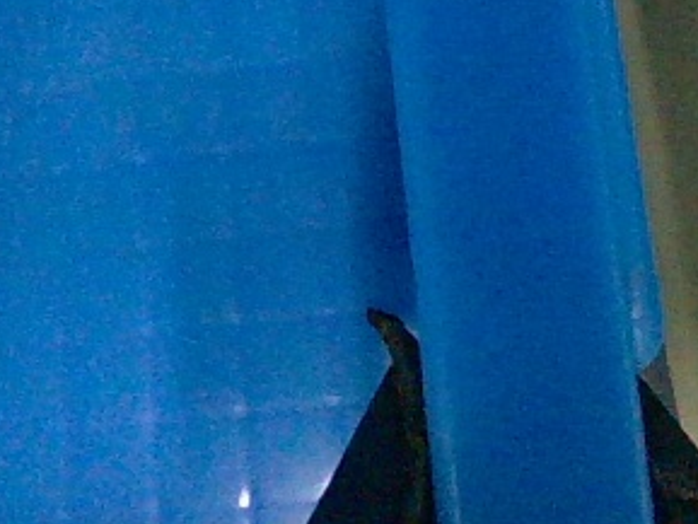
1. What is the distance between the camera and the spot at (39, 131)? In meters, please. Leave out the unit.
0.243
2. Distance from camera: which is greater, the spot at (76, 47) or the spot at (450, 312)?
spot at (76, 47)
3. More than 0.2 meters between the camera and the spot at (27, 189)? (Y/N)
Y.
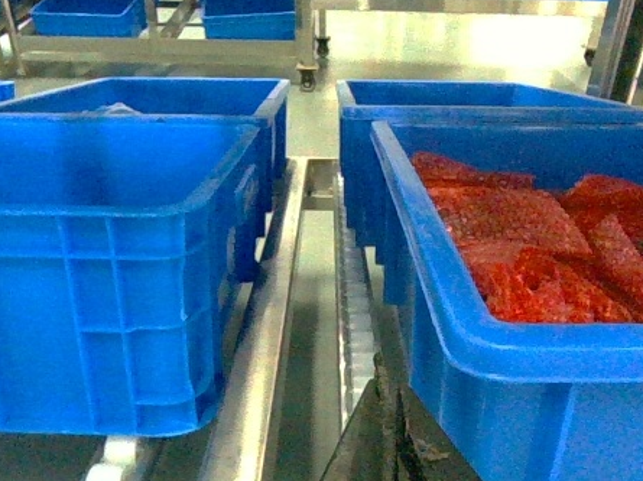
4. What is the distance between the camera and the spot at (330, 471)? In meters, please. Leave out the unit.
0.073
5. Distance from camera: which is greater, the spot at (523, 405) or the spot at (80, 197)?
spot at (80, 197)
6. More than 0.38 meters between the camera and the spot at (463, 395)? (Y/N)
N.
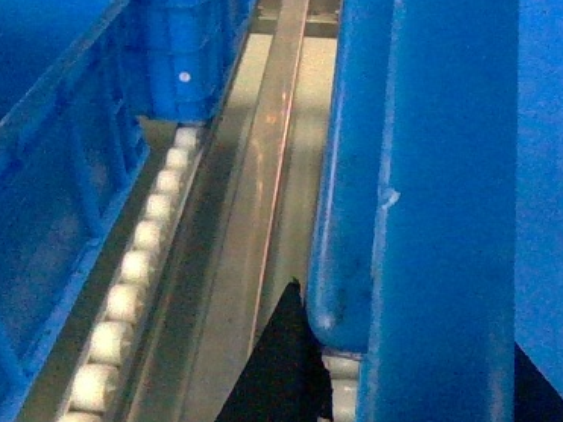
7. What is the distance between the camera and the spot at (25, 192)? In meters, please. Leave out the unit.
0.391
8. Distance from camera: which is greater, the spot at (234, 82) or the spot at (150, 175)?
spot at (234, 82)
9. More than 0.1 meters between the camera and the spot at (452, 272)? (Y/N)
N.
